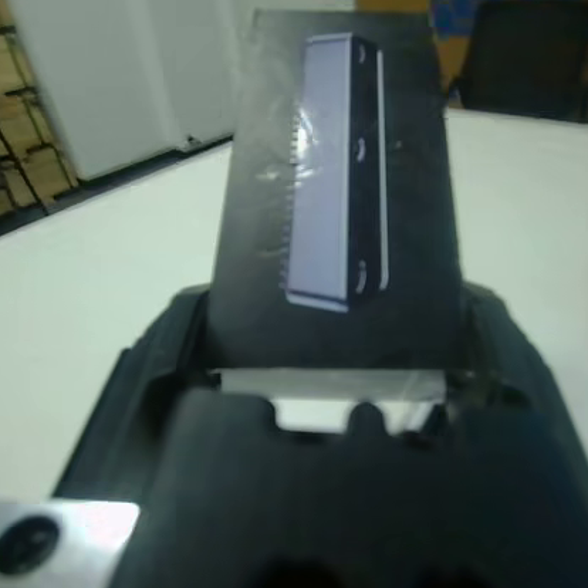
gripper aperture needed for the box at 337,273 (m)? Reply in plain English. The breadth of the box at 337,273 is about 0.06 meters.
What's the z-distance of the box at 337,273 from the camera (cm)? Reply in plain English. Relative to the camera, the box at 337,273 sits at a depth of 10 centimeters.
